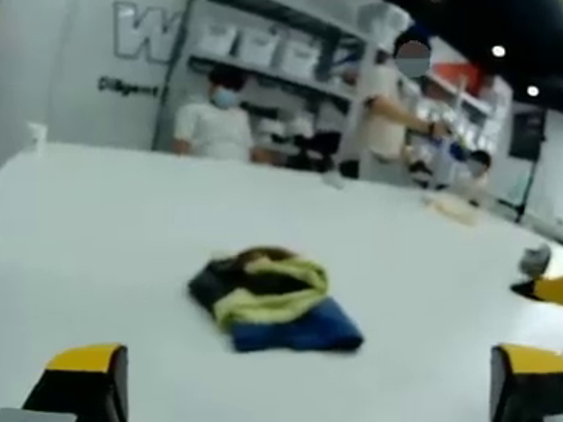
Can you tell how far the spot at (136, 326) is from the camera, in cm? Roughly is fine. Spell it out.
thirty-five centimetres

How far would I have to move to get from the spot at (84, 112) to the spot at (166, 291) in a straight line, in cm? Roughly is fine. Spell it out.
two hundred fifty-three centimetres

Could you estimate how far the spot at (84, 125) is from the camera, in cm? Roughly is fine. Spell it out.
two hundred thirty-one centimetres

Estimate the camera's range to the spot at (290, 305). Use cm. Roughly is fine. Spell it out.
forty-two centimetres

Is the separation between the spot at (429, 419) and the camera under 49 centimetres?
yes

